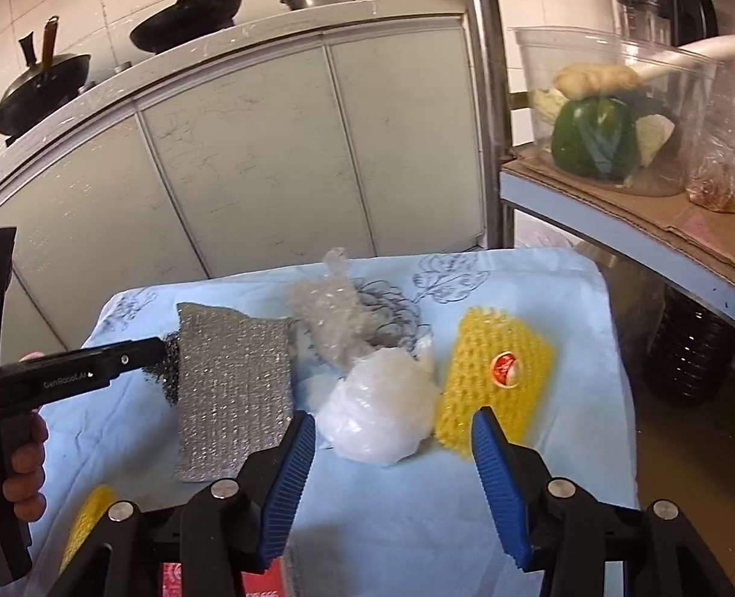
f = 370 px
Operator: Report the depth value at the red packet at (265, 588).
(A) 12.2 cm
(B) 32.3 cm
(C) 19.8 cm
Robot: A
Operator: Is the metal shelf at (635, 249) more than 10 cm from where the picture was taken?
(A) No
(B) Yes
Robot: B
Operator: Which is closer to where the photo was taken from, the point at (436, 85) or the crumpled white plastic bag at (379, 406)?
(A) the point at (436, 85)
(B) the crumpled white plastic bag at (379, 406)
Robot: B
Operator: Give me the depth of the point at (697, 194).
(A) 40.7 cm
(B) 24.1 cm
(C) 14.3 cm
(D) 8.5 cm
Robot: B
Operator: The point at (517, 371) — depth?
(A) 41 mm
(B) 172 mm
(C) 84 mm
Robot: B
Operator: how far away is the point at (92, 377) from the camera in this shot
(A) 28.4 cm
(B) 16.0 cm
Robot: B
